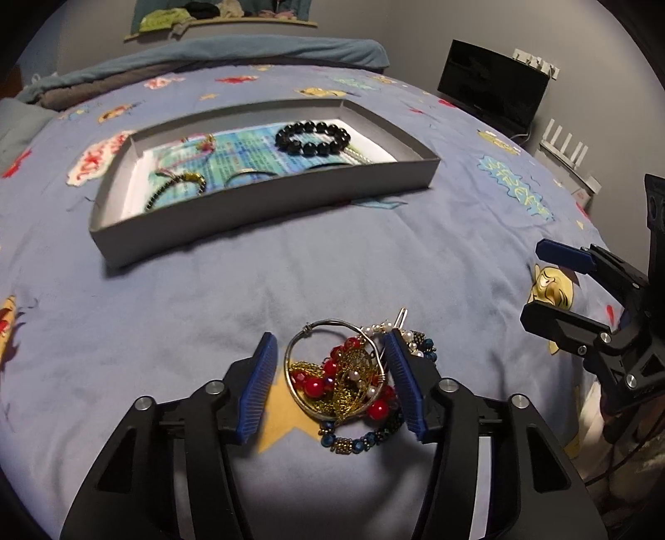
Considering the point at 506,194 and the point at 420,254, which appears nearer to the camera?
the point at 420,254

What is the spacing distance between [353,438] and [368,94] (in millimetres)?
673

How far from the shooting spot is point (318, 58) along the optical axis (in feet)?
2.727

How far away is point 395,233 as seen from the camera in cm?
17.9

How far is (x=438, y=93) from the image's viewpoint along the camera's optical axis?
4.489 feet

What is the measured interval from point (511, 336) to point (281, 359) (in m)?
0.146

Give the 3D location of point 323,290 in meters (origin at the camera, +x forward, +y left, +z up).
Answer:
(0.142, 0.005, -0.009)

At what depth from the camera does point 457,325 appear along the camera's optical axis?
0.136 meters

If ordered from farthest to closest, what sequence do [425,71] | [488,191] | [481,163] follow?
[425,71], [481,163], [488,191]

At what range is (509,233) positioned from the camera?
20.1 centimetres

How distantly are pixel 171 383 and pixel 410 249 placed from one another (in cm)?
16.4

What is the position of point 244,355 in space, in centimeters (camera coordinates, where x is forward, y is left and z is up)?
(11.1, 4.1, -3.8)

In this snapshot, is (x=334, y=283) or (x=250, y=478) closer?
(x=250, y=478)

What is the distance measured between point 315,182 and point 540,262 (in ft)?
0.736

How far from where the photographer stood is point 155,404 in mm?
62

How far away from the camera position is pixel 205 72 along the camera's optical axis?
621 mm

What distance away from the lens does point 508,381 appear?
0.122 m
